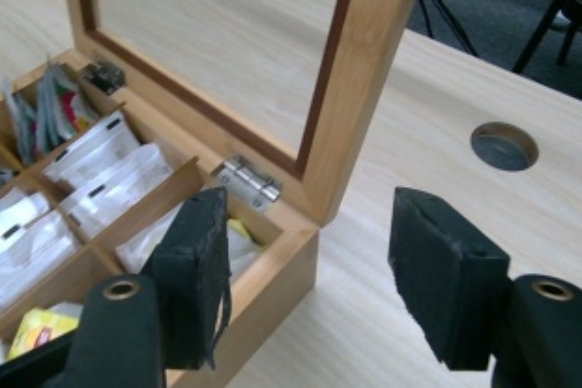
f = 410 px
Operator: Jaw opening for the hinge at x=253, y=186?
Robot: Probably around 18 millimeters.
